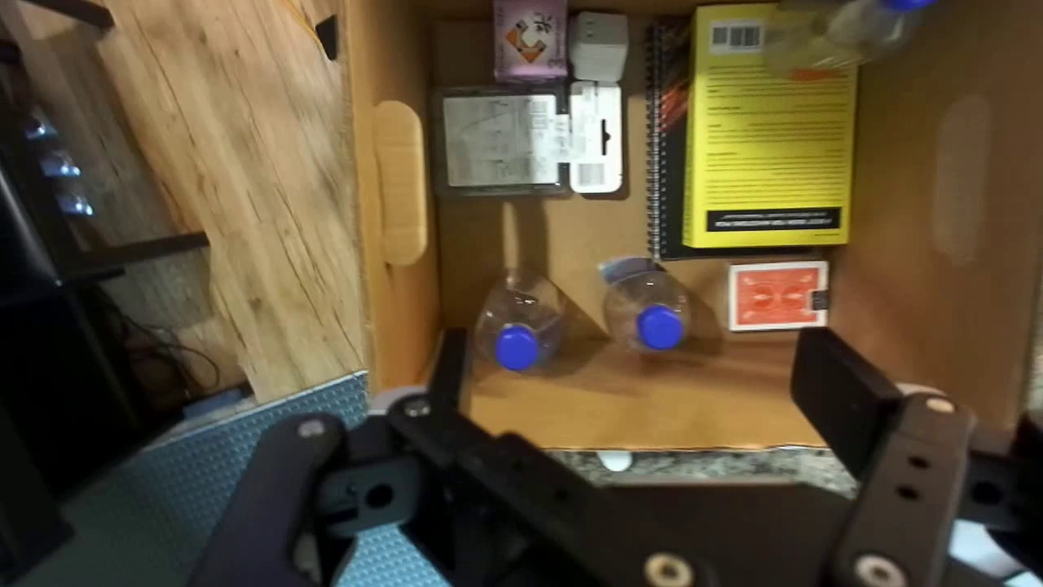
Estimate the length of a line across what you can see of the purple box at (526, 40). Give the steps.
Actual size ~ 5.9 cm
Opposite edges: (494, 40), (565, 40)
Size in the image = 565 - 494 = 71 px
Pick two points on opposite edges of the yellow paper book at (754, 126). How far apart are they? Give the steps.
Actual size ~ 14.1 cm
Opposite edges: (690, 123), (853, 131)
Size in the image = sqrt((853 - 690)**2 + (131 - 123)**2) = 163 px
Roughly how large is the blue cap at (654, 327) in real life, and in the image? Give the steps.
Actual size ~ 3.2 cm
Opposite edges: (637, 327), (684, 327)
Size in the image = 684 - 637 = 47 px
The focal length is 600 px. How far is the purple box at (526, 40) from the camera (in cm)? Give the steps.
Depth = focal length * actual size / size in the image = 600 * 5.9 / 71 = 49.9 cm
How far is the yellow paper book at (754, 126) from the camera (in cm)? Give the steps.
Depth = focal length * actual size / size in the image = 600 * 14.1 / 163 = 51.9 cm
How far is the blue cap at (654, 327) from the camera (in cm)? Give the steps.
Depth = focal length * actual size / size in the image = 600 * 3.2 / 47 = 40.9 cm
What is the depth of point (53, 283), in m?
0.976
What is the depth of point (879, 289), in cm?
47.9
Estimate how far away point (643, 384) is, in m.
0.447
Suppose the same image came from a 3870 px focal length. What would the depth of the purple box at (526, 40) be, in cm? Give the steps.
Depth = focal length * actual size / size in the image = 3870 * 5.9 / 71 = 321.6 cm
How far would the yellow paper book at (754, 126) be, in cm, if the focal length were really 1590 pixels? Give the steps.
Depth = focal length * actual size / size in the image = 1590 * 14.1 / 163 = 137.5 cm
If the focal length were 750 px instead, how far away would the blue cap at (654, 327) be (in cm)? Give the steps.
Depth = focal length * actual size / size in the image = 750 * 3.2 / 47 = 51.1 cm
